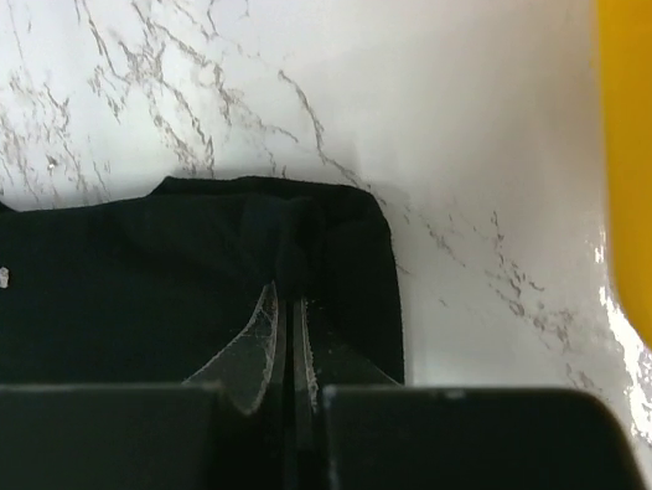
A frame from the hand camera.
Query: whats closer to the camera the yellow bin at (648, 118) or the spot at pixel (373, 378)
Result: the spot at pixel (373, 378)
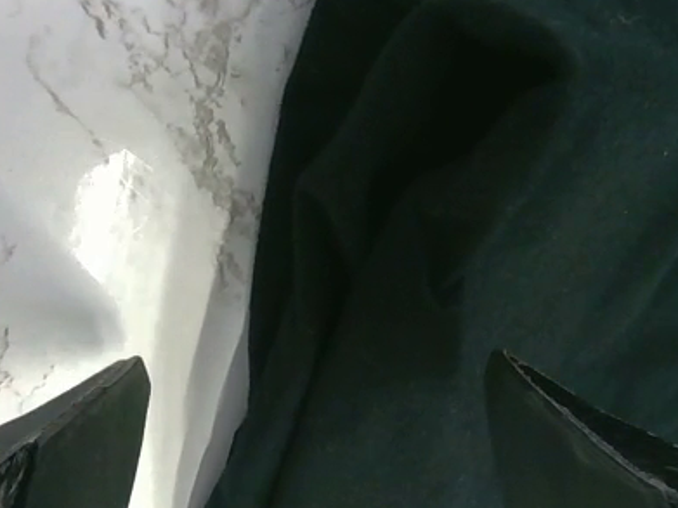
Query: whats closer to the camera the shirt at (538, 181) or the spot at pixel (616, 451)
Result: the spot at pixel (616, 451)
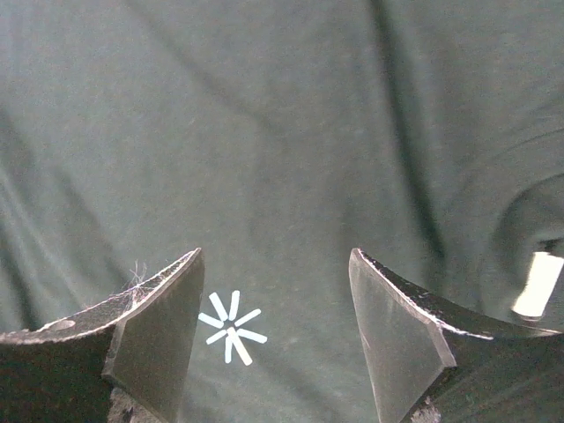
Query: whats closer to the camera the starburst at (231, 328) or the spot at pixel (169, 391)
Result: the spot at pixel (169, 391)
